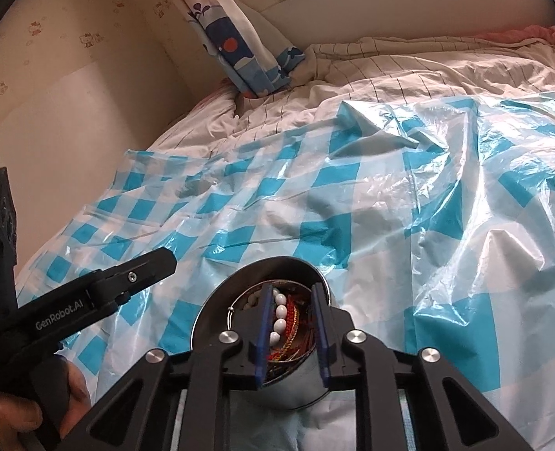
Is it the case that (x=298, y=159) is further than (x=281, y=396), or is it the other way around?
(x=298, y=159)

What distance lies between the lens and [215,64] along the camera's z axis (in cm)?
92.7

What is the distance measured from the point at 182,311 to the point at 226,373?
0.587 feet

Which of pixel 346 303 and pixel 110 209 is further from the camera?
pixel 110 209

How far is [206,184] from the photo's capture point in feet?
1.56

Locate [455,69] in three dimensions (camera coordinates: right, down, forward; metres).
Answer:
(0.388, -0.356, 0.340)

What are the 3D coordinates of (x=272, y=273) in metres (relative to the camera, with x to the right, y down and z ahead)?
(-0.004, 0.035, 0.175)

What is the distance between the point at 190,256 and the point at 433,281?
10.49 inches

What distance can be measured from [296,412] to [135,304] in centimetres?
22.6

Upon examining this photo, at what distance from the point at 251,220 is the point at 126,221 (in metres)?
0.36

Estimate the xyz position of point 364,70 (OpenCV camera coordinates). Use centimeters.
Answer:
(25.3, -47.2, 58.4)

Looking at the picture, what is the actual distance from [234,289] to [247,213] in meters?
0.15

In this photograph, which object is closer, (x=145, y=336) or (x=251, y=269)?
(x=251, y=269)

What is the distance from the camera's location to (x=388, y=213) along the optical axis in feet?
0.65

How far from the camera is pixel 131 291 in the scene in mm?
110

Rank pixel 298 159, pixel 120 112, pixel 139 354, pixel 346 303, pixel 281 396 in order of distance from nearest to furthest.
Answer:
pixel 281 396 → pixel 346 303 → pixel 139 354 → pixel 298 159 → pixel 120 112

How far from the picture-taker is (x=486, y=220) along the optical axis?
129 mm

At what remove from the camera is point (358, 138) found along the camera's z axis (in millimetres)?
337

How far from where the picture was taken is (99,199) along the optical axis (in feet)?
1.68

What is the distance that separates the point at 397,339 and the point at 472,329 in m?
0.04

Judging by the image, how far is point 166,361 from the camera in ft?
0.21

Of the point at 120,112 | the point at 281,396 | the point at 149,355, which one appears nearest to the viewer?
the point at 149,355

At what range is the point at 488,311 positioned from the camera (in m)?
0.09
